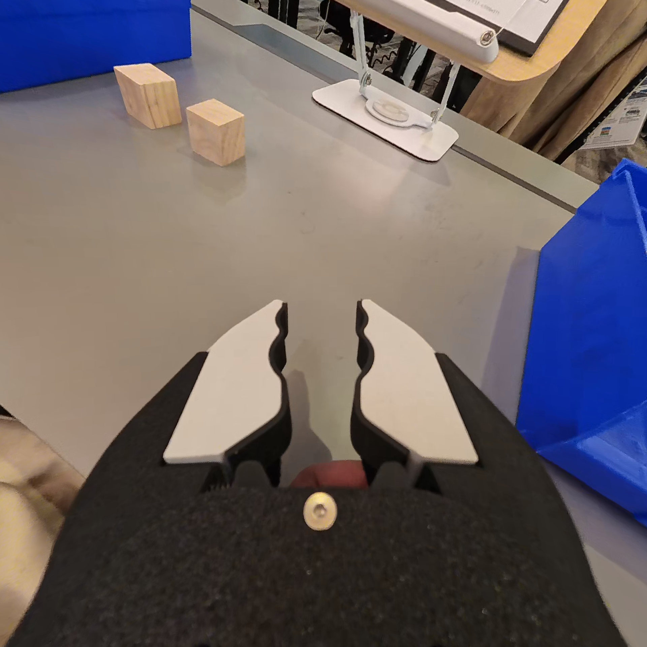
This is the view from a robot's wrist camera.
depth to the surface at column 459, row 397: 3.0 in.
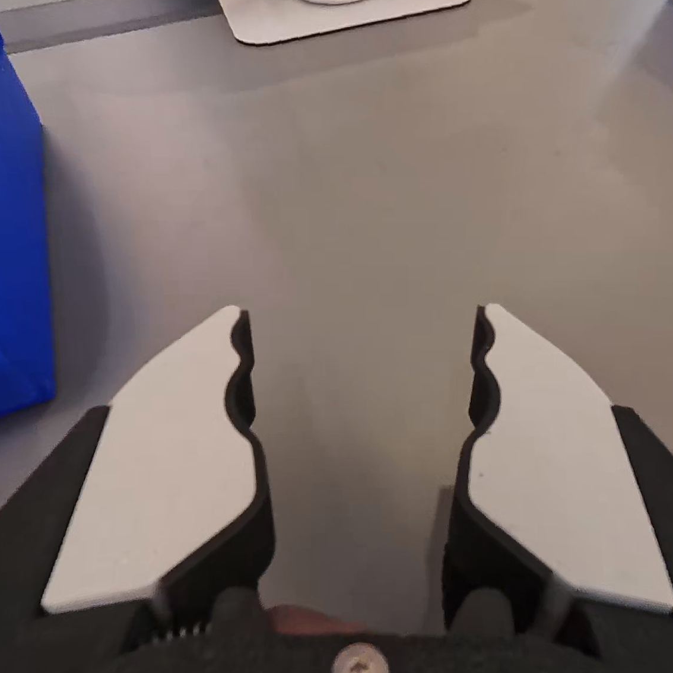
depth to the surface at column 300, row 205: 11.1 in.
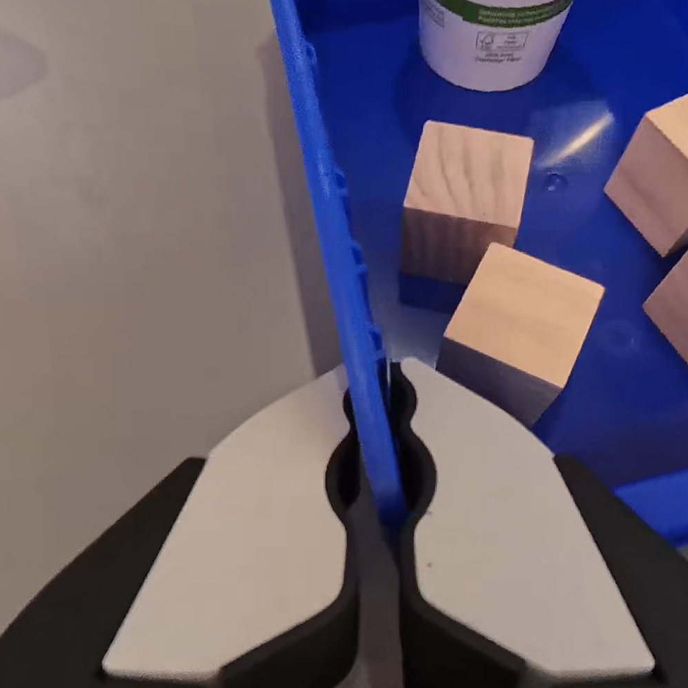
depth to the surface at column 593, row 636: 2.4 in.
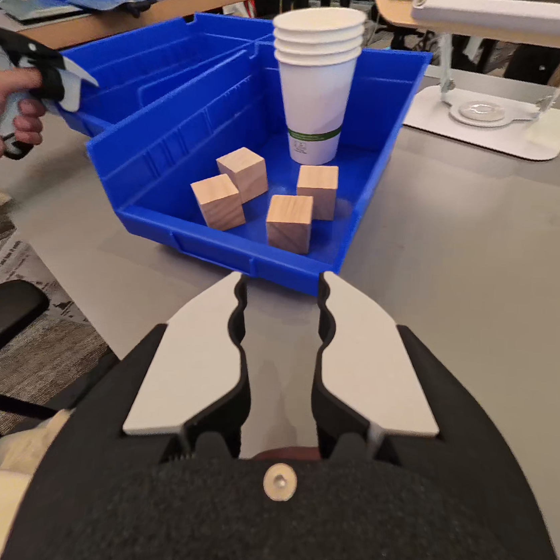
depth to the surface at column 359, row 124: 14.5 in.
